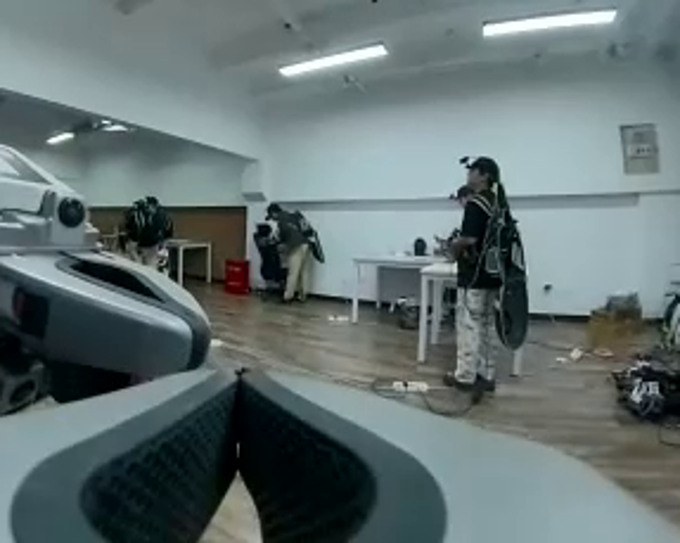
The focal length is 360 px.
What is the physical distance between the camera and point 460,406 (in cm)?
260.7

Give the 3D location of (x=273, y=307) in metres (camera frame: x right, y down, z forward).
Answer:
(-0.992, 0.559, 5.497)

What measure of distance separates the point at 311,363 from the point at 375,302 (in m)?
2.17

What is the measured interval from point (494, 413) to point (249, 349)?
2239 millimetres

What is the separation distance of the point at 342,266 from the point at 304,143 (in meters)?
1.99

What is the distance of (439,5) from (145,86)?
3.34 m

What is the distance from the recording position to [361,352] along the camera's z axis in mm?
3833

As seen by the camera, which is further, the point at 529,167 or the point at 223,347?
the point at 529,167

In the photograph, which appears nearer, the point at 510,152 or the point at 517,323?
the point at 517,323

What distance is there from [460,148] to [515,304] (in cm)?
253.5

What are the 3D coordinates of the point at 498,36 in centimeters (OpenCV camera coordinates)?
(194.1, -250.8, 354.5)

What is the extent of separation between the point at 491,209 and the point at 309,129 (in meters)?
3.54

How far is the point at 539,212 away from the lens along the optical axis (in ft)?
14.08

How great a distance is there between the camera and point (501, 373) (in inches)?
127.10

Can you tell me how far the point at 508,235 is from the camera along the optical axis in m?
2.77

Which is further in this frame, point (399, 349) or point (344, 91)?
point (344, 91)

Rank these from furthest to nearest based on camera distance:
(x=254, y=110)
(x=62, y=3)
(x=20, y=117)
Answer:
1. (x=254, y=110)
2. (x=20, y=117)
3. (x=62, y=3)

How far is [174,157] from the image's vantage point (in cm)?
568.4

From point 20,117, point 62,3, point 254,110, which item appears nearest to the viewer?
point 62,3

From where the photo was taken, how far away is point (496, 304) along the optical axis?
2735 mm

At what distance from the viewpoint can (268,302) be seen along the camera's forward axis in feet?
18.07

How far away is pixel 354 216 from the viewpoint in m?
5.24

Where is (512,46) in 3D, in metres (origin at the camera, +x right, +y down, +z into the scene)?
(2.179, -2.491, 3.708)
